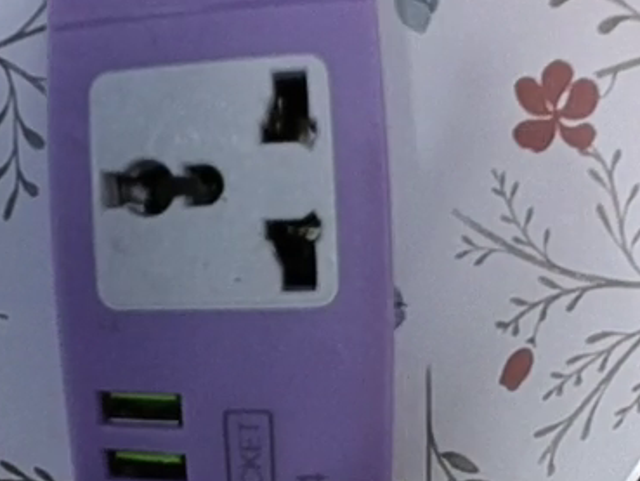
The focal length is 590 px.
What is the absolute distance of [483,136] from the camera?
4.18 inches

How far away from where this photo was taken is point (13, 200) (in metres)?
0.112

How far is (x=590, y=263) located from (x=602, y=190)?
0.014 meters

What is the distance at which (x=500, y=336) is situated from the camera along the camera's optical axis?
0.108 meters

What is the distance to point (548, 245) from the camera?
0.350 ft

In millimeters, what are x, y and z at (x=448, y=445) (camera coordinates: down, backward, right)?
(40, -110, 26)

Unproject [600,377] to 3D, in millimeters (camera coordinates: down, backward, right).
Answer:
(27, -108, 56)

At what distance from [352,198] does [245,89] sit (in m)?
0.020

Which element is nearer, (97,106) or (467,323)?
(97,106)

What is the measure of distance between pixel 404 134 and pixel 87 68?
5.7 centimetres

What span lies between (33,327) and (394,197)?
78 mm

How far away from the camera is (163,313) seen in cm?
7.8

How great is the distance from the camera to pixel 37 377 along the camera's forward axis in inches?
4.50

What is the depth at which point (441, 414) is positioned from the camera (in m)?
0.110

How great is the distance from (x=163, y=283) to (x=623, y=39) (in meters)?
0.097

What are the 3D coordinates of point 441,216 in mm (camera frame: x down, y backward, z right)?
(-4, -108, 22)

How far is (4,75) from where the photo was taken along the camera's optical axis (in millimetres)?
110

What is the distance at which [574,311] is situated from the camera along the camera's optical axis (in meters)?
0.107

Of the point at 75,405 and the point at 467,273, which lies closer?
the point at 75,405

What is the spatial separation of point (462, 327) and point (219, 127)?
60 millimetres

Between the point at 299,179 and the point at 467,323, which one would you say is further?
the point at 467,323
